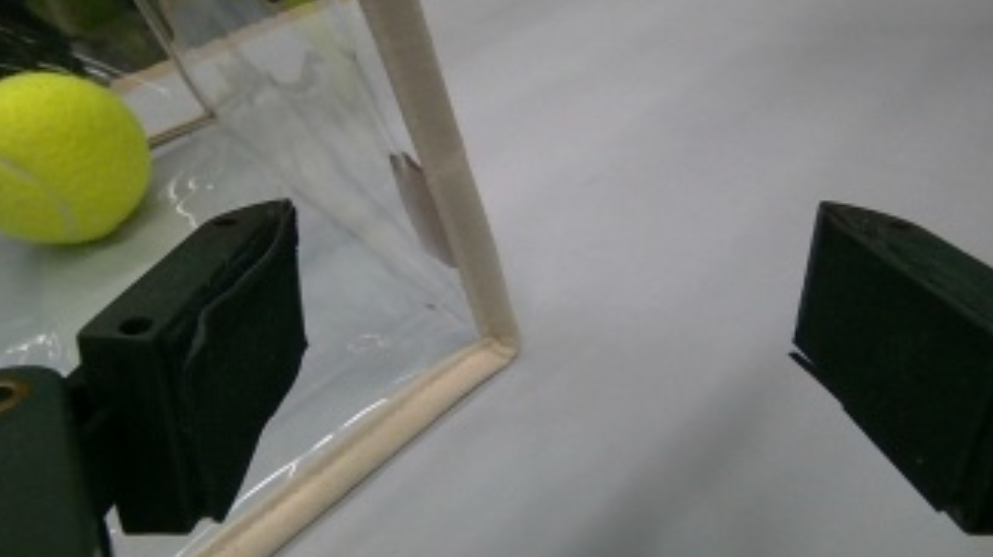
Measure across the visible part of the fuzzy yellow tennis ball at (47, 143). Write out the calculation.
Actual span ≈ 6.2 cm
Edge pixels: (47, 74), (47, 241)
Span in pixels = 241 - 74 = 167 px
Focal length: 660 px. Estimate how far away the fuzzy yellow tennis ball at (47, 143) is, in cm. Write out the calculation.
Distance = focal length × actual span / span in pixels = 660 × 6.2 / 167 = 24.5 cm
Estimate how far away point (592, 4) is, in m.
0.384
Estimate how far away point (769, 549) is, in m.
0.134
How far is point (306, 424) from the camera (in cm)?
17.9
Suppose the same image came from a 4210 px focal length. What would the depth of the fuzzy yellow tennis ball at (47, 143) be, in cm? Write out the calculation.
Distance = focal length × actual span / span in pixels = 4210 × 6.2 / 167 = 156.3 cm
